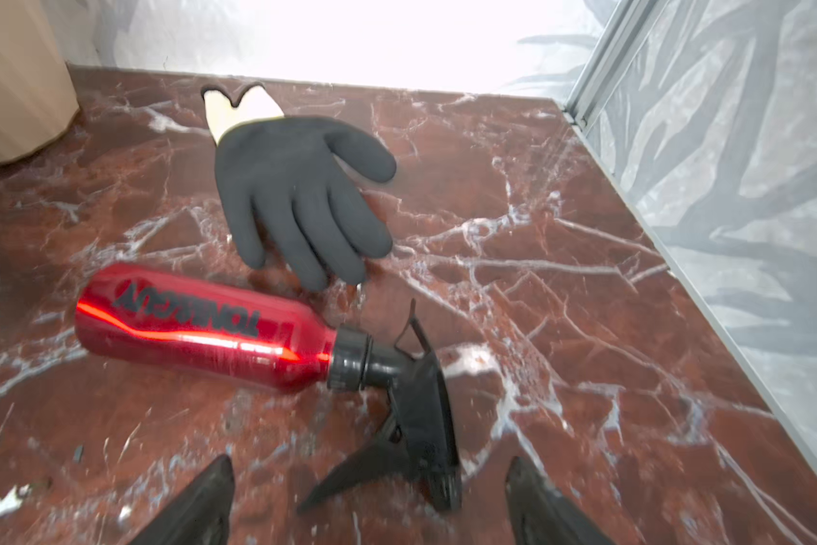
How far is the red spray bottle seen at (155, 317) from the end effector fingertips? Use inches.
4.7in.
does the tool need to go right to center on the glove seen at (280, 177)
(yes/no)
No.
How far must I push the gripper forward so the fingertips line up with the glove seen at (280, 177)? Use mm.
177mm.
